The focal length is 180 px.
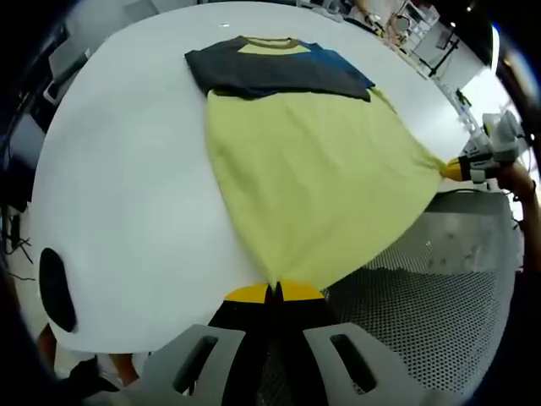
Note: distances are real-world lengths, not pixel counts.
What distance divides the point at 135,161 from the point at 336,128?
0.242 m

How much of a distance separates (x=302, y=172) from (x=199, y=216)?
0.106m

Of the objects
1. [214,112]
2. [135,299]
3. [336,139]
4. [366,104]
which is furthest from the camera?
[366,104]

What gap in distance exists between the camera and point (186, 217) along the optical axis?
0.141 metres

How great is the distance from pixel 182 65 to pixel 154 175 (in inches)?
8.29

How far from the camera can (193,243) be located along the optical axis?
0.137 metres

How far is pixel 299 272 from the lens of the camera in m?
0.136

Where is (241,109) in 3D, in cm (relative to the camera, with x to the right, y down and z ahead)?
(-3.8, -10.8, 18.6)

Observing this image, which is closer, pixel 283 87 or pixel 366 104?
pixel 283 87

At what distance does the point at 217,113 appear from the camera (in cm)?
17.7

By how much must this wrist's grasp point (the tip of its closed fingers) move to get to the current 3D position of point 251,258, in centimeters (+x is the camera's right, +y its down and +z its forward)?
(-1.6, -0.4, 1.9)

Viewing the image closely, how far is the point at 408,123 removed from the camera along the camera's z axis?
0.283m

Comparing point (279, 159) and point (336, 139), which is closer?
point (279, 159)

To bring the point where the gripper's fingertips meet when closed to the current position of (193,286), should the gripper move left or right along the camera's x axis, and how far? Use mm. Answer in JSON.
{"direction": "left", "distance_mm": 63}

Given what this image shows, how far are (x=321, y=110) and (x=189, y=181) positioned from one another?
0.187 m

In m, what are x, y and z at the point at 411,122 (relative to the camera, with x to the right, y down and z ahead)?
(0.315, -0.185, 0.292)

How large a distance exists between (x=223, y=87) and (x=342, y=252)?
0.234m

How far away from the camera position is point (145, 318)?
4.07 inches

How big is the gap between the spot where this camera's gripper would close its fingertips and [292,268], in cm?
2.1

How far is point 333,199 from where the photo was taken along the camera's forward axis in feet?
0.571

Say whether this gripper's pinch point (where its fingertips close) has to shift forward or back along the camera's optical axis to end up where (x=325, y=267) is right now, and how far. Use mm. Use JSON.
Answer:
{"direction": "forward", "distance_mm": 20}

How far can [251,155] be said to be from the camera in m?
0.171

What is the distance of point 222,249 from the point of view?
0.461ft

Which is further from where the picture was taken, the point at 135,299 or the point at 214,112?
the point at 214,112

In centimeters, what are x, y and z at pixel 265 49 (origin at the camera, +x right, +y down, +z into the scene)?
(-1.8, -29.1, 24.8)

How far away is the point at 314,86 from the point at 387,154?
0.149 metres

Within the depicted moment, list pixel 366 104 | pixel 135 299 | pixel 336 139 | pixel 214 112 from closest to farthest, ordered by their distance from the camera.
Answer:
pixel 135 299, pixel 214 112, pixel 336 139, pixel 366 104
